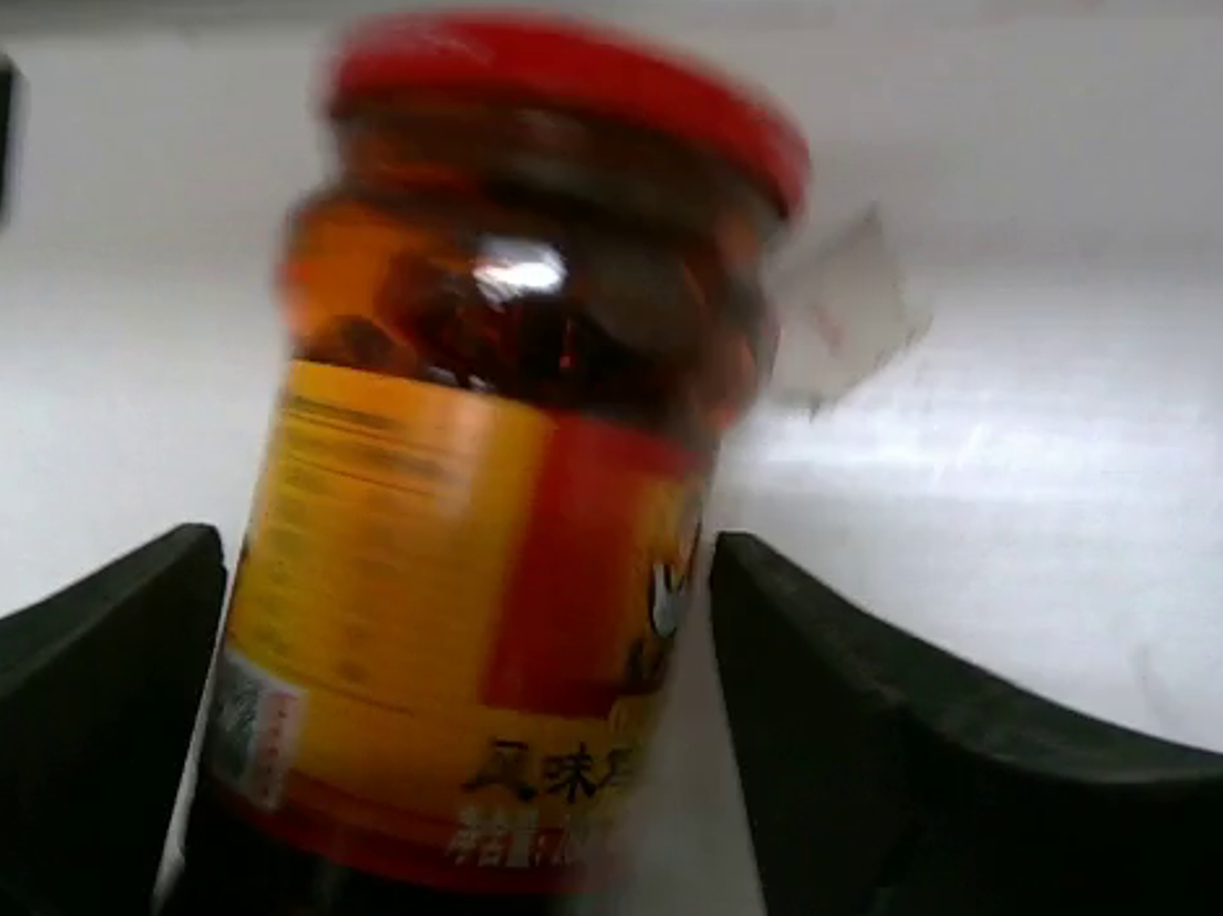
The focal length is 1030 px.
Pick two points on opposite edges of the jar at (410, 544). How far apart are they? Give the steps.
True size ~ 5.1 cm
Opposite edges: (254, 514), (685, 598)
Size in the image = sqrt((685 - 254)**2 + (598 - 514)**2) = 439 px
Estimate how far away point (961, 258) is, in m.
0.156
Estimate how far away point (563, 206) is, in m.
0.108
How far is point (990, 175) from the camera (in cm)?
15.6
